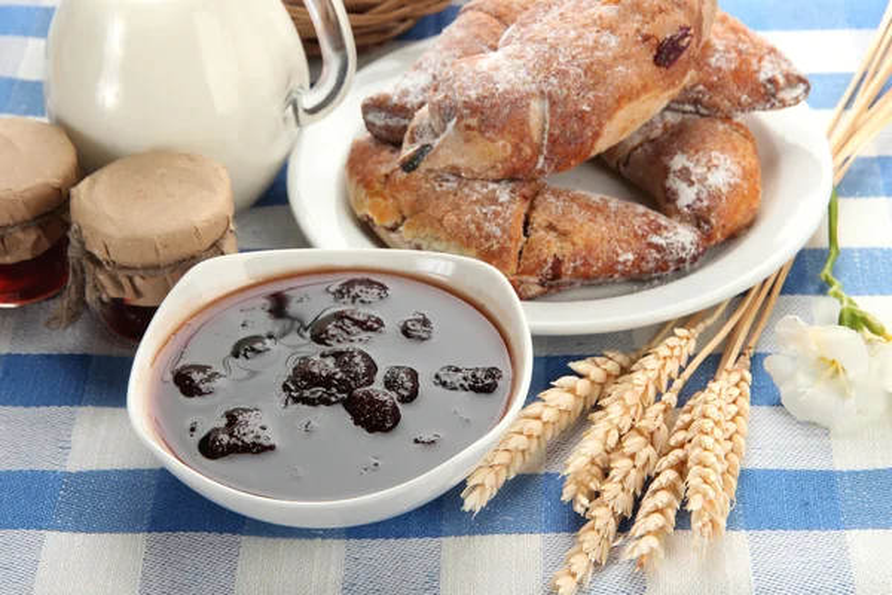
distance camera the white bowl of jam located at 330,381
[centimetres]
52.1
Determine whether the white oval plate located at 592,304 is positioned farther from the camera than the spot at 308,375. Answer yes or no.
Yes
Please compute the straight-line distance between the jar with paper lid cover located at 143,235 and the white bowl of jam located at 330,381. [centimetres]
9.9
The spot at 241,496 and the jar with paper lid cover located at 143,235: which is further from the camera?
jar with paper lid cover located at 143,235
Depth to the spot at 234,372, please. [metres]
0.529
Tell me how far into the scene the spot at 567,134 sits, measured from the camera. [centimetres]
61.9
